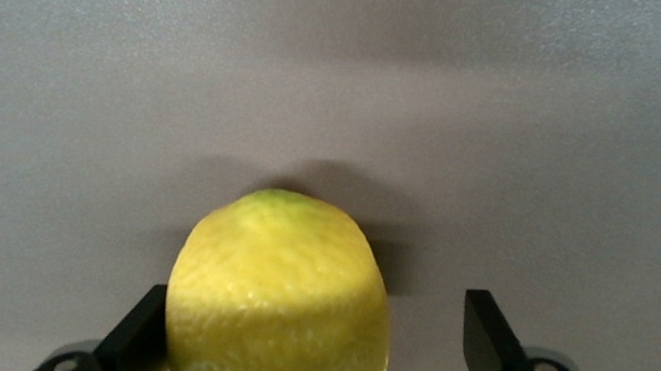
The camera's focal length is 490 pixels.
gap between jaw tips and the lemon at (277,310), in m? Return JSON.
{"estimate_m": 0.052}
